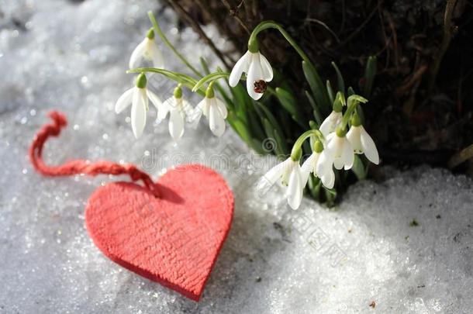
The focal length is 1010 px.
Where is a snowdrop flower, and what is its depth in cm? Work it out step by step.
Location: (138, 104)
Edges: (135, 136), (142, 73)
Size in pixels = √((142 − 135)² + (136 − 73)²) = 63 px
Actual size ≈ 2.5 cm
Depth = focal length × actual size ÷ size in pixels = 1010 × 2.5 ÷ 63 = 40.1 cm
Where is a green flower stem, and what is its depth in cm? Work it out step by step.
Location: (173, 77)
Edges: (128, 70), (205, 89)
Size in pixels = √((205 − 128)² + (89 − 70)²) = 79 px
Actual size ≈ 3.2 cm
Depth = focal length × actual size ÷ size in pixels = 1010 × 3.2 ÷ 79 = 40.9 cm
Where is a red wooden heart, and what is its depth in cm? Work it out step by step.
Location: (164, 226)
Edges: (87, 228), (229, 225)
Size in pixels = √((229 − 87)² + (228 − 225)²) = 142 px
Actual size ≈ 6.1 cm
Depth = focal length × actual size ÷ size in pixels = 1010 × 6.1 ÷ 142 = 43.4 cm
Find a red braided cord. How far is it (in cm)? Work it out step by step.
Location: (79, 163)
Edges: (32, 142), (157, 190)
Size in pixels = √((157 − 32)² + (190 − 142)²) = 134 px
Actual size ≈ 6.1 cm
Depth = focal length × actual size ÷ size in pixels = 1010 × 6.1 ÷ 134 = 46.0 cm
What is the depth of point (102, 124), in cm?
50.9
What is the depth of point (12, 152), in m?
0.498
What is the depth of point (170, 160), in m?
0.488
